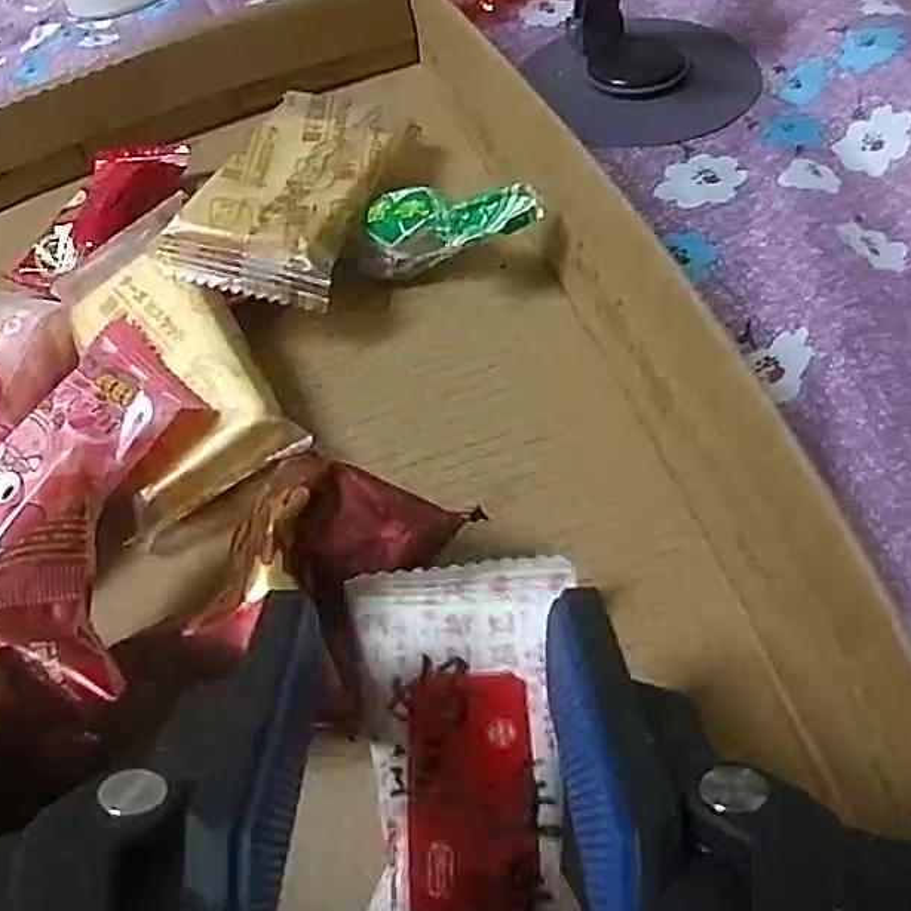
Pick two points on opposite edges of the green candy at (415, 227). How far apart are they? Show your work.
Real span ≈ 4.1 cm
Edge pixels: (361, 252), (510, 184)
Apparent span = √((510 - 361)² + (252 - 184)²) = 164 px
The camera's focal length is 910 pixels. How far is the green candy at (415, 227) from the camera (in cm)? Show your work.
Depth = focal length × real span / apparent span = 910 × 4.1 / 164 = 22.7 cm
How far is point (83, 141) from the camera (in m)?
0.304
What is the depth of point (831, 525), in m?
0.126
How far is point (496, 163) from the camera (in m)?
0.255
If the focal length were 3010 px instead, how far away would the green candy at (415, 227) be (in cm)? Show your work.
Depth = focal length × real span / apparent span = 3010 × 4.1 / 164 = 75.2 cm
